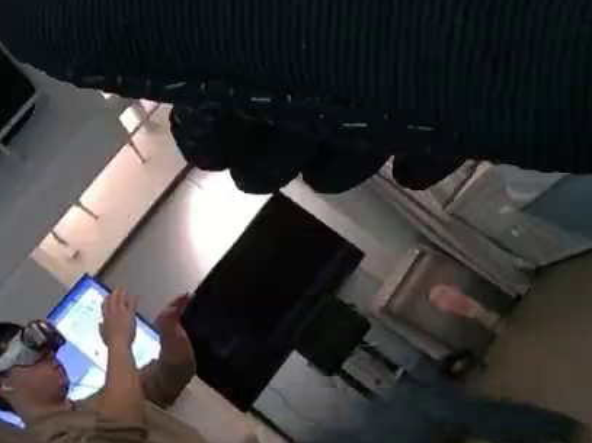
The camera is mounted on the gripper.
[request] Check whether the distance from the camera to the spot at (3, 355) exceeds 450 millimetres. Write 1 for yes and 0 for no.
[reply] 1
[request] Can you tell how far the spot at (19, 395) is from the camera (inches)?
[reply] About 42.3 inches.
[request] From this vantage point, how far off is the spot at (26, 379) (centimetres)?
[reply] That's 109.7 centimetres.
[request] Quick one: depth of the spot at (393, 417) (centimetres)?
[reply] I'd estimate 19.4 centimetres.
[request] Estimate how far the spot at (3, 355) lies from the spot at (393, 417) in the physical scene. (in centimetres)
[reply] roughly 110.6 centimetres
